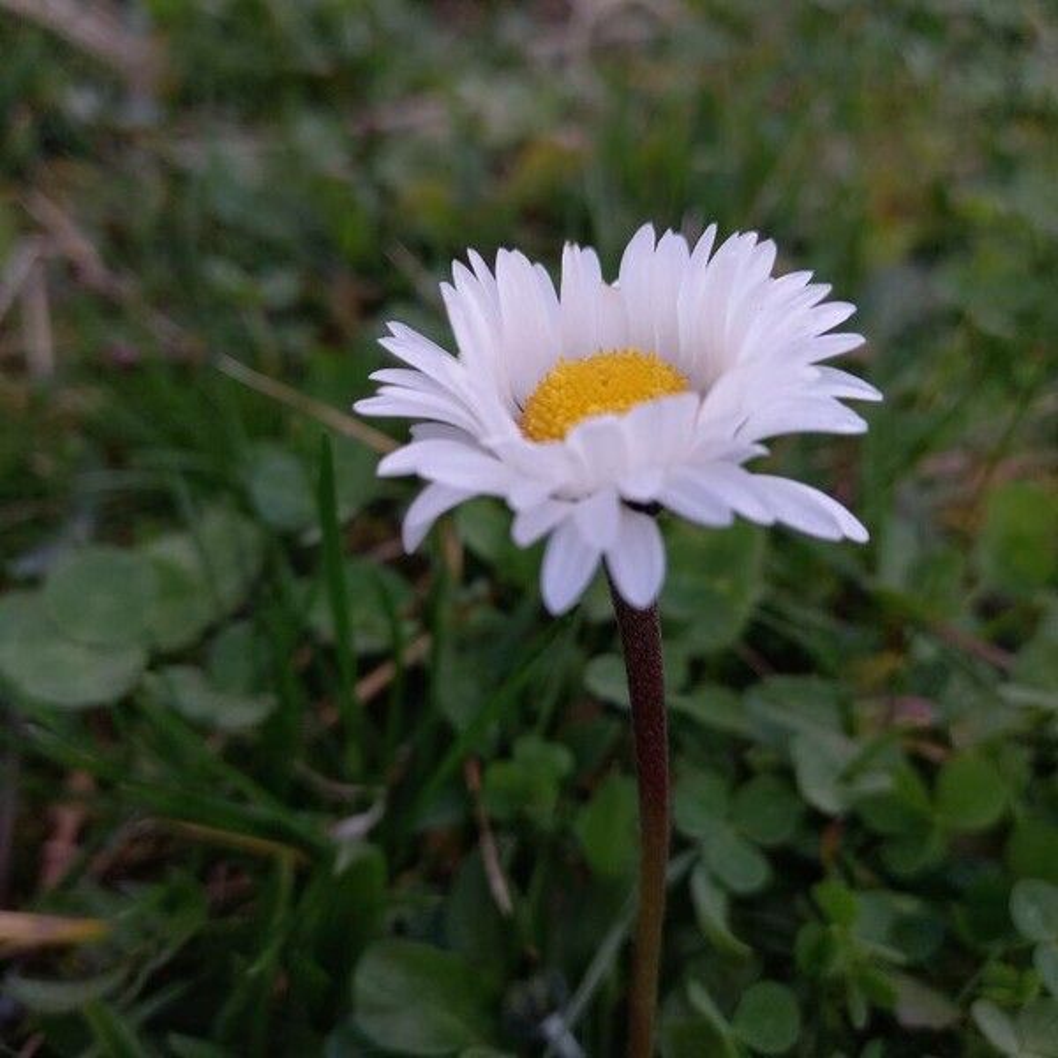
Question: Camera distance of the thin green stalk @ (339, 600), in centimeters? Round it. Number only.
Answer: 11

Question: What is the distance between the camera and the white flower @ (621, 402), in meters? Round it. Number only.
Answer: 0.09

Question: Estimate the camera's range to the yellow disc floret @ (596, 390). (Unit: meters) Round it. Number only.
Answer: 0.09

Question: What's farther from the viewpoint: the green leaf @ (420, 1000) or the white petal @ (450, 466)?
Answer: green leaf

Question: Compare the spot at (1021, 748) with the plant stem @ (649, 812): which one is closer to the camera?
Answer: plant stem @ (649, 812)

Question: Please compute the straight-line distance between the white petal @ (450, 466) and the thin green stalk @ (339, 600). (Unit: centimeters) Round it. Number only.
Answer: 3

